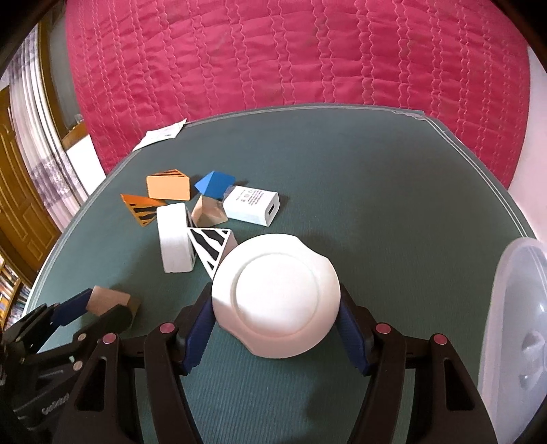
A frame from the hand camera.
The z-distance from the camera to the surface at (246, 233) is 18.9 cm.
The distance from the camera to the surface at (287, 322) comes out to 9.6 cm.
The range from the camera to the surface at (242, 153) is 29.9 cm.
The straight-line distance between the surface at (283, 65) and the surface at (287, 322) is 53.4 cm.
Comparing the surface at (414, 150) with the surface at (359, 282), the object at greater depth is the surface at (414, 150).
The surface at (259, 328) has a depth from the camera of 9.6 cm.
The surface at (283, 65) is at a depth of 39.1 cm.
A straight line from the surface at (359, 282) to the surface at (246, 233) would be 10.5 cm long.
